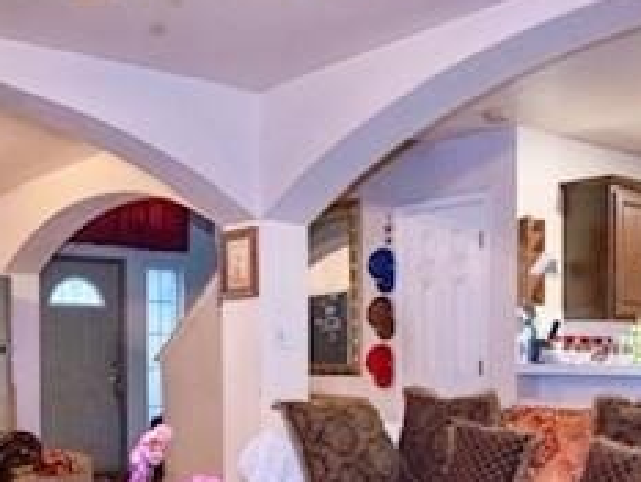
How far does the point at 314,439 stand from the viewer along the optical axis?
3.87 metres

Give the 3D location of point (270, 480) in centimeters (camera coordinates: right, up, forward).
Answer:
(-22, -107, 385)

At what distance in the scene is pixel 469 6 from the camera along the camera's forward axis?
3.73 metres

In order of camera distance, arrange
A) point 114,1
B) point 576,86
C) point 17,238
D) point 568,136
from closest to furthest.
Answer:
point 114,1 → point 576,86 → point 568,136 → point 17,238

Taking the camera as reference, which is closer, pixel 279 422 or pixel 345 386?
pixel 279 422

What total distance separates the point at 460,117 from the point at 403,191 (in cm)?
89

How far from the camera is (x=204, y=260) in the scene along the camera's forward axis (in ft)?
31.2

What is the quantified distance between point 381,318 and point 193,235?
3761 millimetres

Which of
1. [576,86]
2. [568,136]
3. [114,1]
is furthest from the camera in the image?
[568,136]

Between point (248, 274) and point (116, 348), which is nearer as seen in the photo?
point (248, 274)

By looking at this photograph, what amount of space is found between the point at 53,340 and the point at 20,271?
3.36ft

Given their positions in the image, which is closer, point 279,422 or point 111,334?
point 279,422

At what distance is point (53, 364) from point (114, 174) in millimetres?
2936

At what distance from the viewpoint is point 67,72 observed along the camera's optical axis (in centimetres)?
419

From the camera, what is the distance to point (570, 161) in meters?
5.88

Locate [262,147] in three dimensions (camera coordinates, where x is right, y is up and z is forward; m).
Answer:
(-0.32, 0.48, 4.87)

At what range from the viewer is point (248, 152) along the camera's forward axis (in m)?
4.86

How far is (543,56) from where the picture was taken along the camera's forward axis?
380 centimetres

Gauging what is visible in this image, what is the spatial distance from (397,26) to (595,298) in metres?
2.49

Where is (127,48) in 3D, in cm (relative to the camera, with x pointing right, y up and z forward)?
(-88, 85, 417)

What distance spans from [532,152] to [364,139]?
5.48 feet

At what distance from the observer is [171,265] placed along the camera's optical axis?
936cm

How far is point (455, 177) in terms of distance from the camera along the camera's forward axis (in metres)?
5.79
